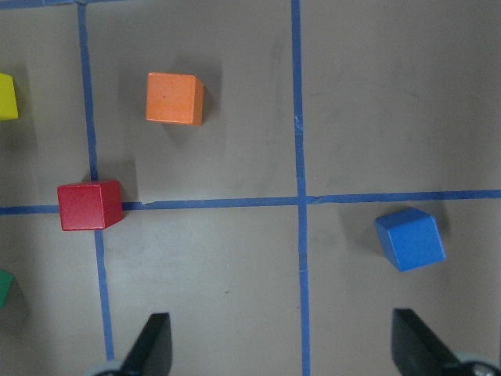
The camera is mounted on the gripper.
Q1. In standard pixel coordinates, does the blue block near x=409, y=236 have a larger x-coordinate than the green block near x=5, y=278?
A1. yes

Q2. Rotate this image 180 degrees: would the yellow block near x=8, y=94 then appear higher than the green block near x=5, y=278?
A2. no

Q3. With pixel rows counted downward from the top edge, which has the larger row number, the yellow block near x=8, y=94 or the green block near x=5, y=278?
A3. the green block

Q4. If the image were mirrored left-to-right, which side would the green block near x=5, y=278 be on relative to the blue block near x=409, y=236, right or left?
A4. right

